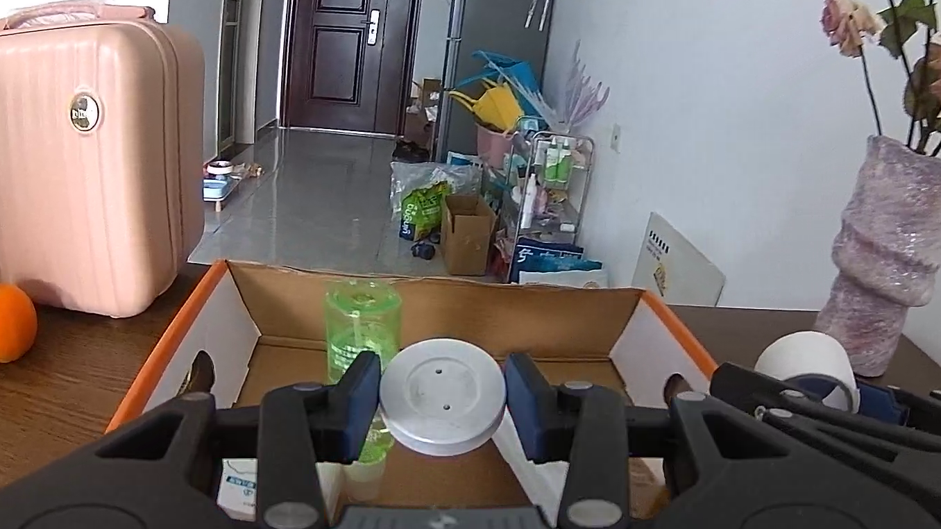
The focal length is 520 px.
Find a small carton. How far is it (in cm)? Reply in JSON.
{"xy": [469, 233], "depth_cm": 216.3}
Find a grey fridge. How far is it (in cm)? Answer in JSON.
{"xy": [504, 18], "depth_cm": 267.7}
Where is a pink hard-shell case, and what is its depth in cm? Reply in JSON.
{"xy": [56, 164], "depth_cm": 29.5}
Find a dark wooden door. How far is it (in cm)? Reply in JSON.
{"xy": [354, 18], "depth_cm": 417.7}
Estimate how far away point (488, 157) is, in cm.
259.4
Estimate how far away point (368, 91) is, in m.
4.43
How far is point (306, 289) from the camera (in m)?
0.36
